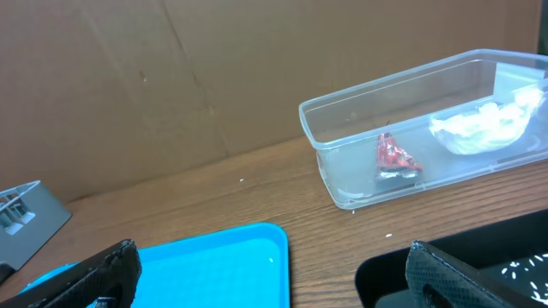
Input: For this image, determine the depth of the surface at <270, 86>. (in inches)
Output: 23.0
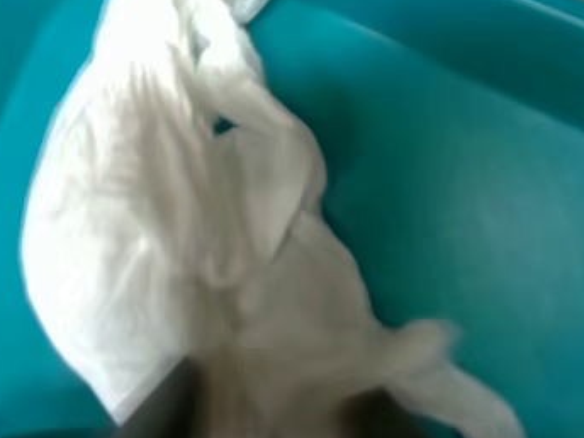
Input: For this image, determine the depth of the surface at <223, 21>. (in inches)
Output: 4.3
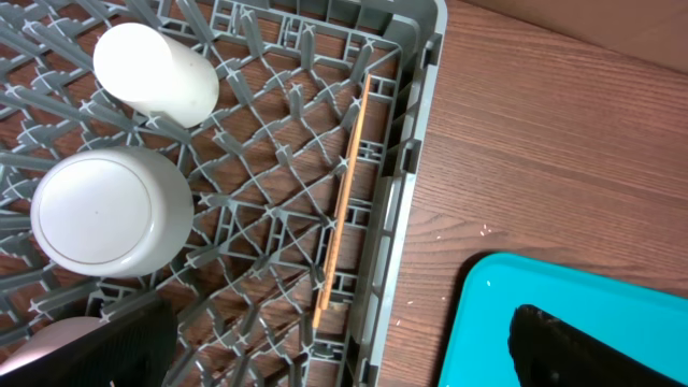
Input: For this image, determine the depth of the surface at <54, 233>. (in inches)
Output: 10.2
